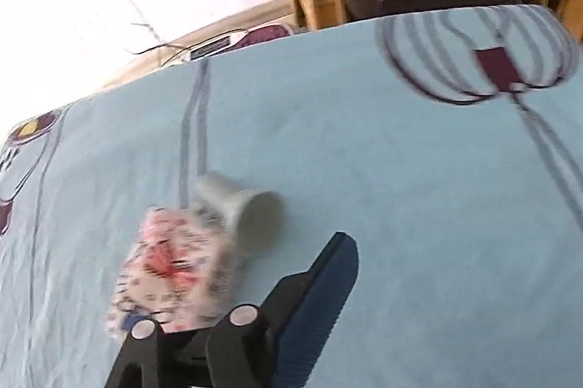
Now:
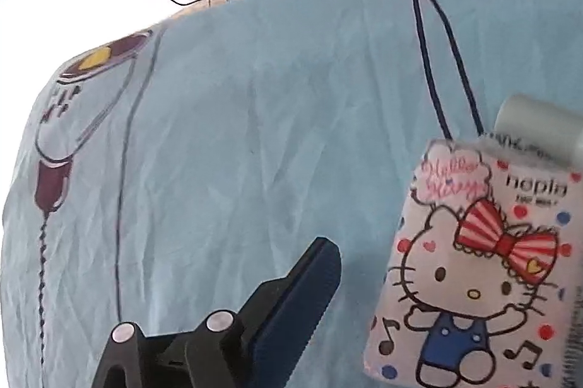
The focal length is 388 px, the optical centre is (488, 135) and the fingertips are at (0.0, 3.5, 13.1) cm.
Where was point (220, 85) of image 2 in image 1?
[86, 158]
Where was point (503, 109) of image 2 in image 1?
[198, 183]
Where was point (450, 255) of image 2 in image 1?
[142, 273]
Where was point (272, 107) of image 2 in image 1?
[107, 176]
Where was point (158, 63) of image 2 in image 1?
[61, 137]
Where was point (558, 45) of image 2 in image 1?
[272, 126]
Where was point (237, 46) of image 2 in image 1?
[100, 130]
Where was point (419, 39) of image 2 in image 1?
[185, 128]
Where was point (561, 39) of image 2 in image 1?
[276, 121]
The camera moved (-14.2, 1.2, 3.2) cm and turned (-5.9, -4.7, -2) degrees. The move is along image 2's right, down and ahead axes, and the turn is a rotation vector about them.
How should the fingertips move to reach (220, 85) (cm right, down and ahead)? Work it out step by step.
Same point in image 1: (86, 158)
Lens distortion: too large to triangulate
Estimated depth ~ 14.7 cm
Right of the camera ~ -12.4 cm
Down from the camera ~ -2.3 cm
Offset = (right, down, depth) - fingertips = (-12.4, -2.3, 14.7) - (0.0, 3.5, 13.1) = (-12.4, -5.8, 1.6) cm
Would the fingertips close on that exact spot? no
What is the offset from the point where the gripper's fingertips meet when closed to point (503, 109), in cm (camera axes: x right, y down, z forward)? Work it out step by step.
Same point in image 1: (198, 183)
Lens distortion: too large to triangulate
Estimated depth ~ 13.9 cm
Right of the camera = (x - centre x) * depth / focal length = (503 - 488) * 13.9 / 388 = 0.5 cm
Down from the camera = (y - centre y) * depth / focal length = (109 - 135) * 13.9 / 388 = -0.9 cm
Offset = (right, down, depth) - fingertips = (0.5, -0.9, 13.9) - (0.0, 3.5, 13.1) = (0.5, -4.4, 0.8) cm
Would the fingertips close on that exact spot? no
